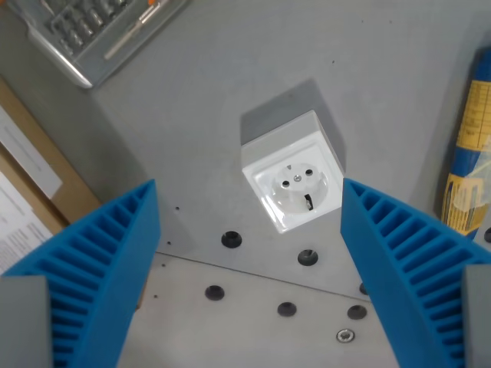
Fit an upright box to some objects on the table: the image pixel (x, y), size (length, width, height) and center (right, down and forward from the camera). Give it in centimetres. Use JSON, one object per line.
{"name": "white power socket", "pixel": [293, 169], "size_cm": [6.3, 6.2, 5.0], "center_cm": [3.8, -1.1, 34.8]}

